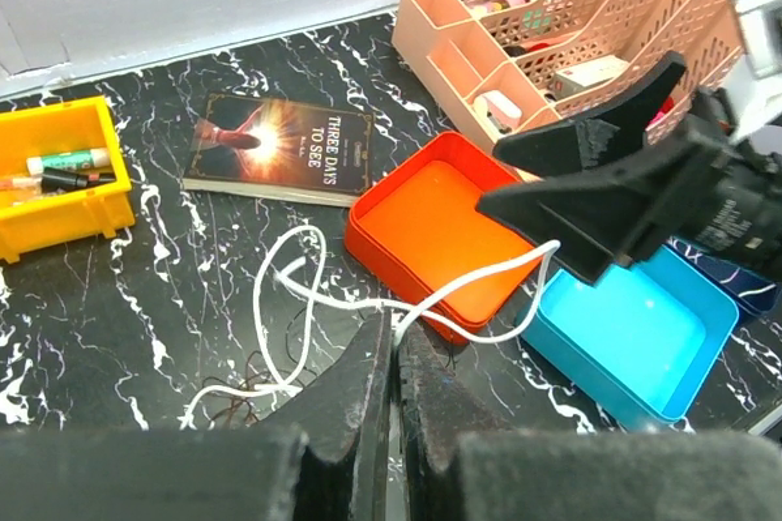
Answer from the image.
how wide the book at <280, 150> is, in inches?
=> About 7.9 in.
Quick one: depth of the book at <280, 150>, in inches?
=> About 26.0 in.
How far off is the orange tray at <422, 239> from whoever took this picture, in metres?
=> About 0.650 m.
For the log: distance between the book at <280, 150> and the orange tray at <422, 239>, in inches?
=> About 7.7 in.
